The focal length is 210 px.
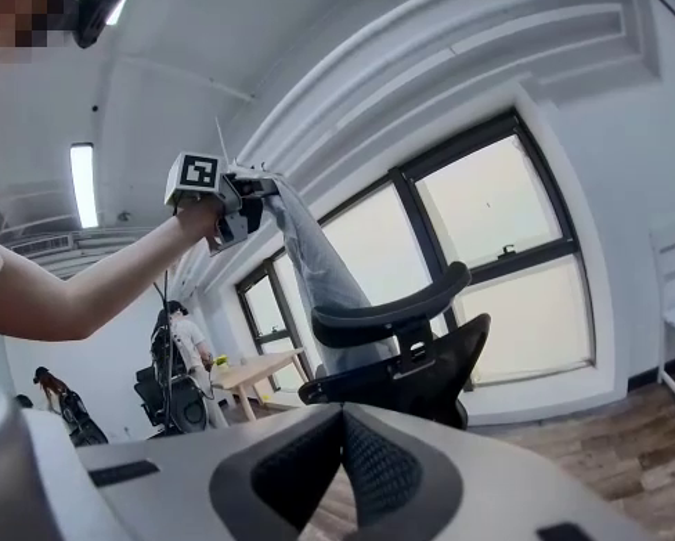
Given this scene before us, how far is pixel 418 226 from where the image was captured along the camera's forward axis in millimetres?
1333

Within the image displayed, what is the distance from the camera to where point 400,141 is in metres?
1.111

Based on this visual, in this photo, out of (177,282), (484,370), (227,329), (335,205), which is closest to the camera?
(484,370)

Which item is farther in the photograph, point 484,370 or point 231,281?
point 231,281

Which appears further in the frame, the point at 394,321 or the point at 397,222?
the point at 397,222

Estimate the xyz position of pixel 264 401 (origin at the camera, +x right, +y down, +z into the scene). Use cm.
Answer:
(-97.7, 170.0, 232.8)

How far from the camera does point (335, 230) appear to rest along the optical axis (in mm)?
1812

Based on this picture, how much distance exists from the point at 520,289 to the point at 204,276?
324.5cm

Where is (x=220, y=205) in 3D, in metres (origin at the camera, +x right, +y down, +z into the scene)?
(-0.171, -0.099, 0.285)

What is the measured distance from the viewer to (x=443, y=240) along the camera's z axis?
1309mm

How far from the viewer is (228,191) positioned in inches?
11.27

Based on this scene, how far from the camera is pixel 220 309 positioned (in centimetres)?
267.2

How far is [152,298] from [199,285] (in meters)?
0.798

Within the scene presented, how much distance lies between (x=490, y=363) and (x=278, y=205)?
1.593 m

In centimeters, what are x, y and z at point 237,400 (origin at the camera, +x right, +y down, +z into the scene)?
(-159.8, 198.2, 268.8)

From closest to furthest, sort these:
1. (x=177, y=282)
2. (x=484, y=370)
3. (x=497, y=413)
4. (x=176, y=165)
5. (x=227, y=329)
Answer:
(x=176, y=165) < (x=497, y=413) < (x=484, y=370) < (x=177, y=282) < (x=227, y=329)

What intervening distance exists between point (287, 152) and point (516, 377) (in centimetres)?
208.2

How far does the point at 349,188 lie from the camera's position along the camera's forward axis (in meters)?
1.497

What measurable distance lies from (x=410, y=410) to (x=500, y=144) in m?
1.520

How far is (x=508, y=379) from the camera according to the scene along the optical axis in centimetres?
105.3

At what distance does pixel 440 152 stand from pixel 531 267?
35.49 inches

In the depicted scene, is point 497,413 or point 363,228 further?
point 363,228

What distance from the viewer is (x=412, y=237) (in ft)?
4.698
